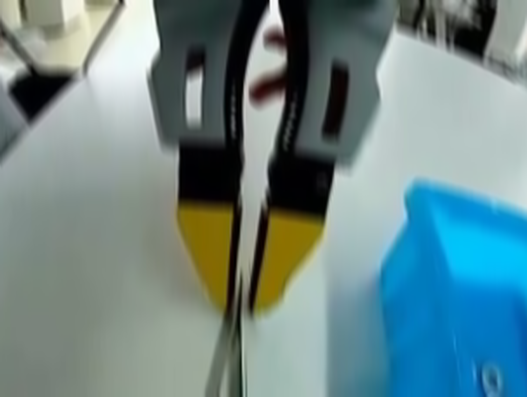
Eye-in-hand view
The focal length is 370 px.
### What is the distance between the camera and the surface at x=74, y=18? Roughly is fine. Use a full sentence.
The distance from the camera to the surface at x=74, y=18 comes out to 2.82 m.

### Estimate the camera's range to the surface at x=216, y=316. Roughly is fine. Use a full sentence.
The photo places the surface at x=216, y=316 at a depth of 0.15 m.

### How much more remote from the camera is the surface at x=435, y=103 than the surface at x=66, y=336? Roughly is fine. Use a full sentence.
The additional distance from the camera to the surface at x=435, y=103, beyond the surface at x=66, y=336, is 0.25 m.

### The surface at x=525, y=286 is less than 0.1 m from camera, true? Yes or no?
No.

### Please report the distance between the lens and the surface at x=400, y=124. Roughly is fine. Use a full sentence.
The surface at x=400, y=124 appears at a camera distance of 0.31 m.

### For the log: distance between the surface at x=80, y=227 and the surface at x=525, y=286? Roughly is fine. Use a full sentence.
The direct distance between the surface at x=80, y=227 and the surface at x=525, y=286 works out to 0.25 m.

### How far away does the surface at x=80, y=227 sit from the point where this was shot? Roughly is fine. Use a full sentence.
The distance from the camera to the surface at x=80, y=227 comes out to 0.17 m.

